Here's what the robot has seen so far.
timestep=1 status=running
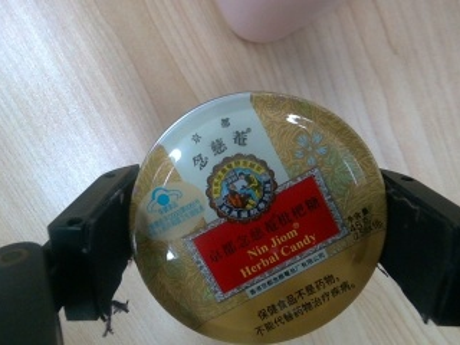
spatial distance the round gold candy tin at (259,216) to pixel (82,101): 12.7 cm
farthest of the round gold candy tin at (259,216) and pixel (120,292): pixel (120,292)
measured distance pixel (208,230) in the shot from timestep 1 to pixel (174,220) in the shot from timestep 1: 0.9 cm
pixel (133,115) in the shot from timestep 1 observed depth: 16.5 cm
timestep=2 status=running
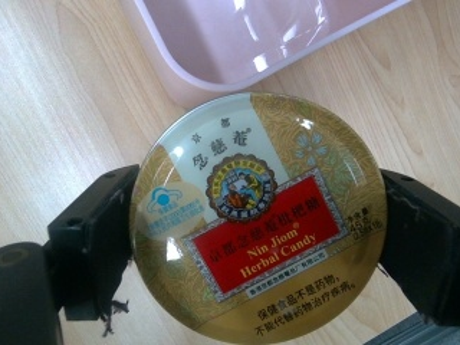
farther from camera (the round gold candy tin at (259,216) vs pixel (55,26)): pixel (55,26)
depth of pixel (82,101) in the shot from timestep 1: 16.0 cm
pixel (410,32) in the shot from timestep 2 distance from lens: 27.4 cm
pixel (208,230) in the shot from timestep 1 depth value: 7.7 cm
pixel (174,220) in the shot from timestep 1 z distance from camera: 7.6 cm
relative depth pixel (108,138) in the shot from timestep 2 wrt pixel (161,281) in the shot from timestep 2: 15.6 cm
